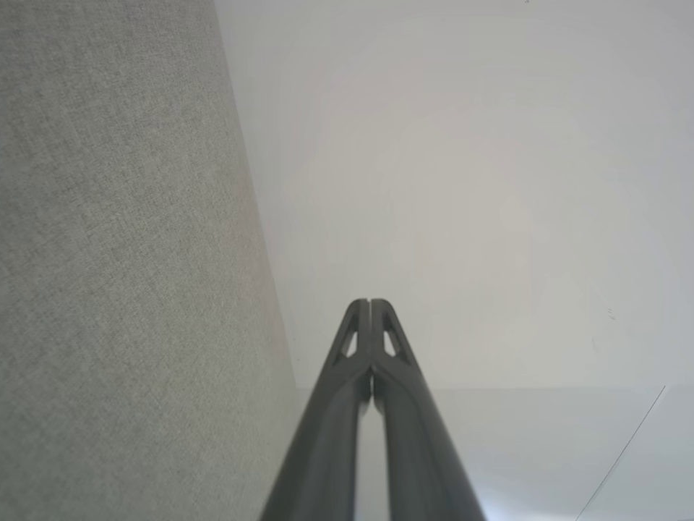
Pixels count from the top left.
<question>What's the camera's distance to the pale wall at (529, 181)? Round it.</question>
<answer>About 51 cm.</answer>
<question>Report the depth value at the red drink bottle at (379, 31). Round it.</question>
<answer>No red drink bottle visible.</answer>
